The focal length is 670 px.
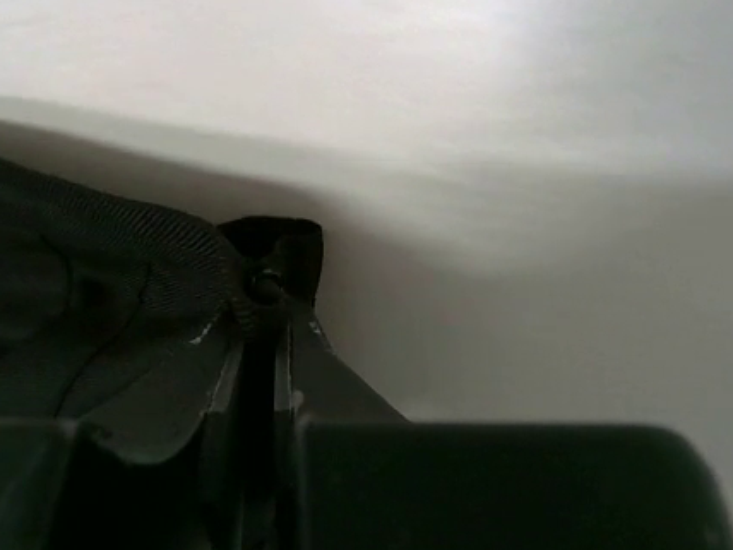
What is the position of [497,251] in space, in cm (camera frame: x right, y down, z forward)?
(2.6, -0.5, 14.0)

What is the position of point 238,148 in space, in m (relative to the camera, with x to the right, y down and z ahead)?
(-0.030, -0.030, 0.156)

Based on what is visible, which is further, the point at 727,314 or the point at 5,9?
the point at 5,9

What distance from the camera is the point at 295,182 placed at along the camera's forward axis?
15.4 centimetres

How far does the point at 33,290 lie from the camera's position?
0.719 ft

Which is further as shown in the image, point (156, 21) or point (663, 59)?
point (156, 21)

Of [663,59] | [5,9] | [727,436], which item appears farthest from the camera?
[5,9]

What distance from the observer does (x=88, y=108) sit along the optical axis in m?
0.171

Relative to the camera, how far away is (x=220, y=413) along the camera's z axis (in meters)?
0.083

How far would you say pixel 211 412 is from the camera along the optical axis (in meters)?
0.083

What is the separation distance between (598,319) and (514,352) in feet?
0.064

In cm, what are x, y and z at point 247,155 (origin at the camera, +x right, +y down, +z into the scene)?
(-2.8, -2.8, 15.6)

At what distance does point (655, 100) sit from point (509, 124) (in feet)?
0.081

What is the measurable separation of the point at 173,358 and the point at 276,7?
0.077 m

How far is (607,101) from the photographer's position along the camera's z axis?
0.119 metres

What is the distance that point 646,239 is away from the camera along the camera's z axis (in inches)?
4.99

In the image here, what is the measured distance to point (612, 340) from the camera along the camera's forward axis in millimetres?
139

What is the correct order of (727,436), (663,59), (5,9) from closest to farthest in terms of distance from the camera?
(663,59)
(727,436)
(5,9)

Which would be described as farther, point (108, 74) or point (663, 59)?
point (108, 74)

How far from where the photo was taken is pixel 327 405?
87 mm

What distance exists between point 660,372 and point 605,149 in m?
0.046
